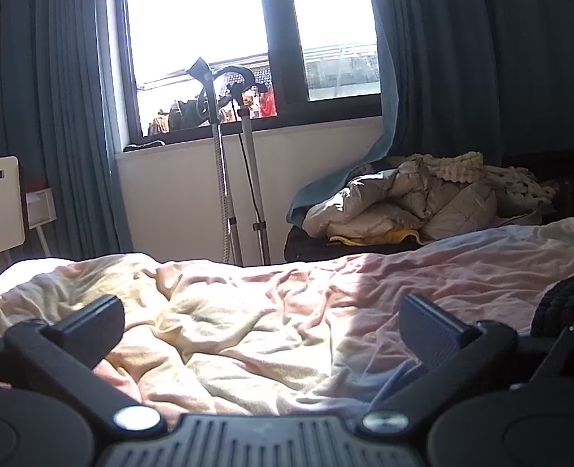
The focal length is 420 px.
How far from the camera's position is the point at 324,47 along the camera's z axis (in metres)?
1.83

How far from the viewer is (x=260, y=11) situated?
1.83 meters

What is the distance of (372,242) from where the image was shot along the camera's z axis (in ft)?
4.18

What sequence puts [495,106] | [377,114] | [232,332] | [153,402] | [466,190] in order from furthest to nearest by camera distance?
[377,114] → [495,106] → [466,190] → [232,332] → [153,402]

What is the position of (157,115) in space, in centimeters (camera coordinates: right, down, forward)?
(-66.4, -59.9, 204.3)

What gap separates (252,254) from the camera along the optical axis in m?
1.70

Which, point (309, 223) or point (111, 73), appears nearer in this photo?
point (309, 223)

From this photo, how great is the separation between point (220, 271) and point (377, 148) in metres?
1.19

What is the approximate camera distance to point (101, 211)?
6.030ft

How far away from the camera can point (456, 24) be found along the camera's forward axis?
1.53m

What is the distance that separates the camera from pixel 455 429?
0.05 m

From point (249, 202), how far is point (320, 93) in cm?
64.4

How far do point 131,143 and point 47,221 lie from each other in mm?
581

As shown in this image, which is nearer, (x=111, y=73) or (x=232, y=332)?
(x=232, y=332)

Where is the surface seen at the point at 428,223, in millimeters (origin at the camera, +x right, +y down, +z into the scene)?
(441, -27, 1264)

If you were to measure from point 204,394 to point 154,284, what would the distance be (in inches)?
10.80

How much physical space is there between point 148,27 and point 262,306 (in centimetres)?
191.8

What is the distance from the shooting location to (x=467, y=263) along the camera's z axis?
1.937 ft

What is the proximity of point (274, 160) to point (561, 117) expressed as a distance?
1.36 metres

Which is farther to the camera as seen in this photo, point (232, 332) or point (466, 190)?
point (466, 190)

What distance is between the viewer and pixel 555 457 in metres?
0.04

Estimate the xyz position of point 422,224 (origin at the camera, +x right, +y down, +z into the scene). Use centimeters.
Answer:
(42.0, -2.4, 127.1)

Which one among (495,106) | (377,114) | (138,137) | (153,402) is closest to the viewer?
(153,402)
